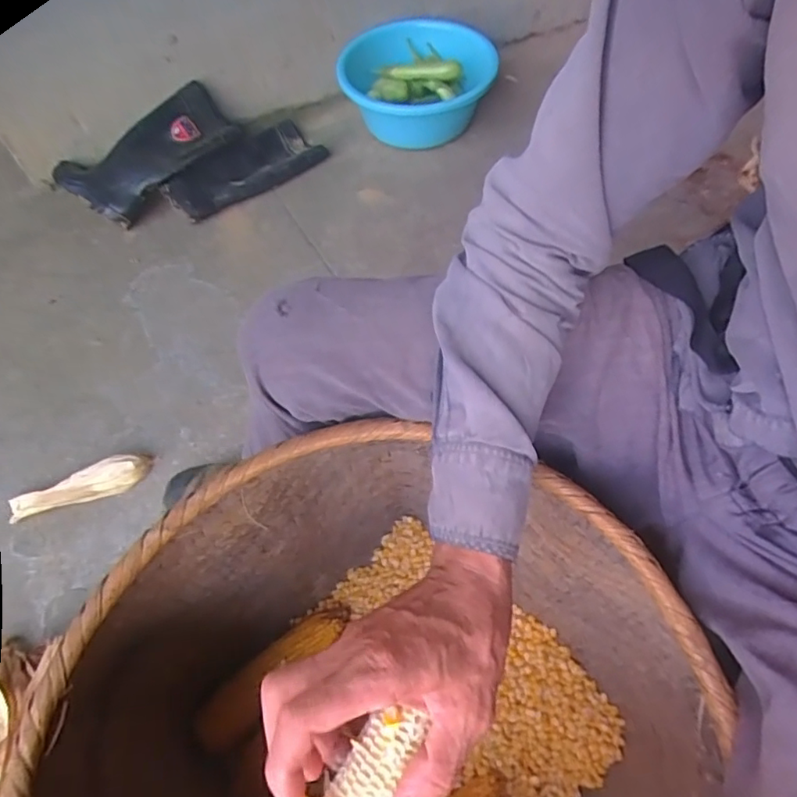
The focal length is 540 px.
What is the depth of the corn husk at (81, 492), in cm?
86.1
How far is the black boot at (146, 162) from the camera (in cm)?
116.6
